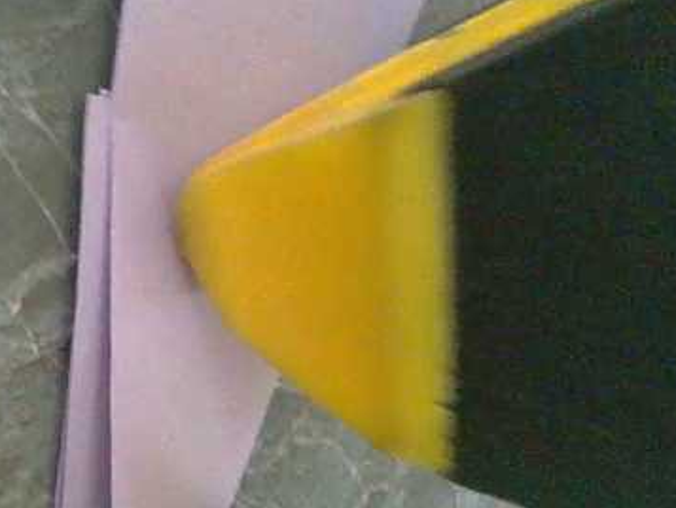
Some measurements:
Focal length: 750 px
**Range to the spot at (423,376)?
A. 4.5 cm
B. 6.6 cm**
B

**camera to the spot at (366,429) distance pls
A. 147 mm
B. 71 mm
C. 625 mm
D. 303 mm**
B

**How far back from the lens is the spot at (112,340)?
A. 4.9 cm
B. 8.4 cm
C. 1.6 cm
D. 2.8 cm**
B

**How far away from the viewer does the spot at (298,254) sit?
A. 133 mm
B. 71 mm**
B

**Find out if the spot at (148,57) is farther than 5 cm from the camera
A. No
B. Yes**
B

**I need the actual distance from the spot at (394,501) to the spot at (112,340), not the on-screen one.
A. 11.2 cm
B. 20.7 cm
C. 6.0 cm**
C

